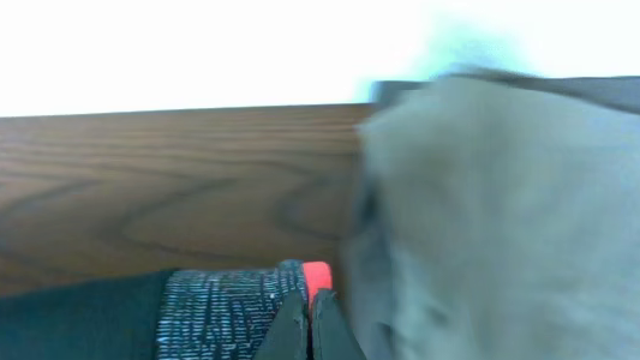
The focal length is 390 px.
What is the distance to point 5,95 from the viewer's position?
0.314m

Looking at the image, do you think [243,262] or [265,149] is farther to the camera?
[265,149]

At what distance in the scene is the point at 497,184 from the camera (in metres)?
0.212

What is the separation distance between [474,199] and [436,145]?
0.036 m

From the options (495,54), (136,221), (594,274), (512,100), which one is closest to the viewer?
(594,274)

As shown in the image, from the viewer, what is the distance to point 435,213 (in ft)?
0.696

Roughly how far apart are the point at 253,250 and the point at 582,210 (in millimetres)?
205

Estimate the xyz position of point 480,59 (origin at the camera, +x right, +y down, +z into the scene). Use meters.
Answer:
(0.110, -0.083, 0.268)

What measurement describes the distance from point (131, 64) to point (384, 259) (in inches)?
8.96

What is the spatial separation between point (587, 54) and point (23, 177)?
43.9cm

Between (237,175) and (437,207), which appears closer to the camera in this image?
(437,207)

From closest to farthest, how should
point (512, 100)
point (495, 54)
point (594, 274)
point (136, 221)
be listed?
1. point (594, 274)
2. point (512, 100)
3. point (495, 54)
4. point (136, 221)

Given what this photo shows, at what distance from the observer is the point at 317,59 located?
10.72 inches

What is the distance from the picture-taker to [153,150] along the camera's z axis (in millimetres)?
319

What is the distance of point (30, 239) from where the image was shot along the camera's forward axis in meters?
0.300

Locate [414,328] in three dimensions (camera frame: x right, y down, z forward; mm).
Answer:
(49, 77, 205)

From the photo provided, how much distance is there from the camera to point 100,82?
300mm

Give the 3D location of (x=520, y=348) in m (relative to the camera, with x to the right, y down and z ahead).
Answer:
(0.094, 0.079, 0.184)

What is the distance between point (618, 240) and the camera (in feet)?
0.644

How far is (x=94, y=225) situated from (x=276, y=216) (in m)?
0.146

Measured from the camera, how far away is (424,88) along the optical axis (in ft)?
0.747

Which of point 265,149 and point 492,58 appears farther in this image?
point 265,149

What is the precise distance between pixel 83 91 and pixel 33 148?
7.4 centimetres
